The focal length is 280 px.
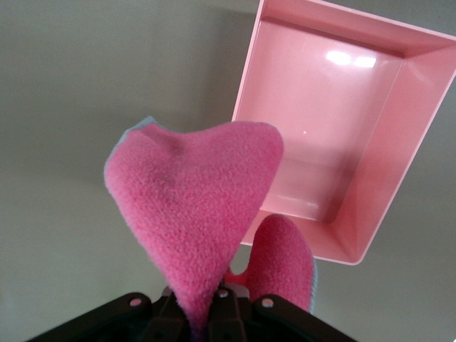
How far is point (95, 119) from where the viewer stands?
1.435ft

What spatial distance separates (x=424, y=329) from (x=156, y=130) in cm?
73.6

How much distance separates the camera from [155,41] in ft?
1.30

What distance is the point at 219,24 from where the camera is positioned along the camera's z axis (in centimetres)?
38.6

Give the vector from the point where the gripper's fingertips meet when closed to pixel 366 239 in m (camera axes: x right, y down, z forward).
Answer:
(0.213, 0.040, 0.239)

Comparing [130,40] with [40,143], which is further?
[40,143]

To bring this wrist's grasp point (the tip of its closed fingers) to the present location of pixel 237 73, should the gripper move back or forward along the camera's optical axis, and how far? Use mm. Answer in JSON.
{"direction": "forward", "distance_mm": 246}

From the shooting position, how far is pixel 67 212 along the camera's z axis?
50.1cm

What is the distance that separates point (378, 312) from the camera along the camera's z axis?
585mm

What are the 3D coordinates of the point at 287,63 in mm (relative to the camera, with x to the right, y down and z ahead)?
(85, -160, 402)

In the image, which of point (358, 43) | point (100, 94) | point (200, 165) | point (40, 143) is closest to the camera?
point (200, 165)

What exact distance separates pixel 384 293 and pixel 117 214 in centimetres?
55.6

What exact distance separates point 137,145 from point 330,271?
1.680 ft

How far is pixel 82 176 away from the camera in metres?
0.47

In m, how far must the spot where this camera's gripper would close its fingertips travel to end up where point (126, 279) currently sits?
0.47

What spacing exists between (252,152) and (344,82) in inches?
12.59

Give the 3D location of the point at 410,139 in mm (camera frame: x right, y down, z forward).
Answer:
(238, -43, 359)

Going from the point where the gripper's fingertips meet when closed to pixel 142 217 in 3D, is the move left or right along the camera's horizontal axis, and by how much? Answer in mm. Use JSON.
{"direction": "left", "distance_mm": 29}

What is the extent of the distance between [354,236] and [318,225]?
0.223ft

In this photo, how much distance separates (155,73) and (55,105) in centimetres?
16.9

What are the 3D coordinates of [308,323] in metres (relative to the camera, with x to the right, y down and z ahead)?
(0.028, 0.054, 0.097)

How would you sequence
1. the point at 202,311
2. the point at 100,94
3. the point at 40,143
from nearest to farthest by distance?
the point at 202,311 → the point at 100,94 → the point at 40,143

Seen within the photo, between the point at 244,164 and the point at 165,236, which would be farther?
the point at 244,164

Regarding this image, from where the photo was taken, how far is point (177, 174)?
0.14 m

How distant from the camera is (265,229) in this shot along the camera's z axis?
194 millimetres

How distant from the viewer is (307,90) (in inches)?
16.39

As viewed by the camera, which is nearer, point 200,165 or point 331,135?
point 200,165
